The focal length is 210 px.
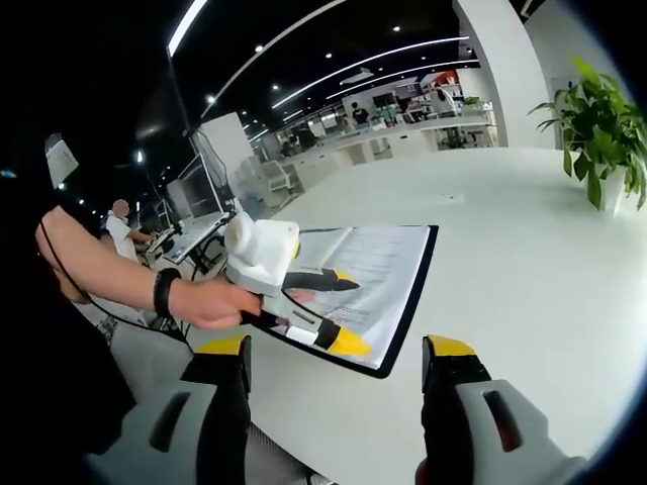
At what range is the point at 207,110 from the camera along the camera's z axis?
329.1 centimetres

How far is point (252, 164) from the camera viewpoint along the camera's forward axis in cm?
355.4

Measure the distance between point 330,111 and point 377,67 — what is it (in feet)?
6.080

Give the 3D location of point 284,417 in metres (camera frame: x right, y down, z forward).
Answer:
(-0.056, 0.204, 0.189)

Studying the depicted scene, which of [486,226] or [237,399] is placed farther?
[486,226]

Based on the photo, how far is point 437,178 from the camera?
61.1 centimetres

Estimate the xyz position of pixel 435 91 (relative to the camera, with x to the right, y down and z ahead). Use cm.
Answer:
(210.5, -316.1, 309.5)

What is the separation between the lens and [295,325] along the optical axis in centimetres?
20.5

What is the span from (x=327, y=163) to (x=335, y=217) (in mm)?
2280

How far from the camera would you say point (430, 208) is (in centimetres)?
46.9

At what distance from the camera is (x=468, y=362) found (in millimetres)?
63

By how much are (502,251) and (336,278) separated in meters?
0.280

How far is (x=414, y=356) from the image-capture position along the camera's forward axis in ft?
0.682

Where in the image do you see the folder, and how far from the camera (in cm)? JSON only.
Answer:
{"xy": [405, 293], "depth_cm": 28.5}

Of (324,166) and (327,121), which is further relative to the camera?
(327,121)

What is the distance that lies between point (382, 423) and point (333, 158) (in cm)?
277.7

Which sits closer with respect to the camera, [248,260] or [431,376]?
[431,376]

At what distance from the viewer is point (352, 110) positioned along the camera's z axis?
4.776 m
